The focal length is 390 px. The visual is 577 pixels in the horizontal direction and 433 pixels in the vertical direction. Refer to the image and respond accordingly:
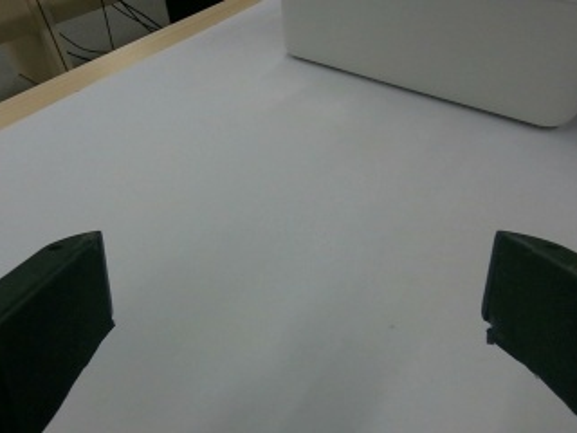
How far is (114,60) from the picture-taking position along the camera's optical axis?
46.2cm

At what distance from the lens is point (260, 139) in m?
0.315

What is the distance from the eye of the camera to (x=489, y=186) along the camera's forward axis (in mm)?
276

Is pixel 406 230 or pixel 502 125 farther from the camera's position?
pixel 502 125

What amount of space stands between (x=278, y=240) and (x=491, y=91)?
0.698 ft

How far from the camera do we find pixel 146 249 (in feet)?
0.769

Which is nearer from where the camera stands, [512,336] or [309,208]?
[512,336]

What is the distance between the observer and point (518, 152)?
30.2 cm

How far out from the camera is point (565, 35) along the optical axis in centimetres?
26.8

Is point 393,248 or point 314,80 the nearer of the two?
point 393,248

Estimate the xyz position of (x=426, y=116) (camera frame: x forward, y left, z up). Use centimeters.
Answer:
(33.7, -11.6, 8.5)

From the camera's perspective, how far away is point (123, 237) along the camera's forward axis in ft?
0.790

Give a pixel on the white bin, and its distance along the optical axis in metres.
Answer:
(460,55), 0.310 metres

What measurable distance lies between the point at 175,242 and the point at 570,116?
0.303 m

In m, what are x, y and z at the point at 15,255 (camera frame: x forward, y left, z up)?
(0.228, 0.167, -0.024)

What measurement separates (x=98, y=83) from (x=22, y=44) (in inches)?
60.93

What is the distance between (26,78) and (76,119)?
1.799 meters

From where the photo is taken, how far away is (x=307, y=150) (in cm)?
30.5
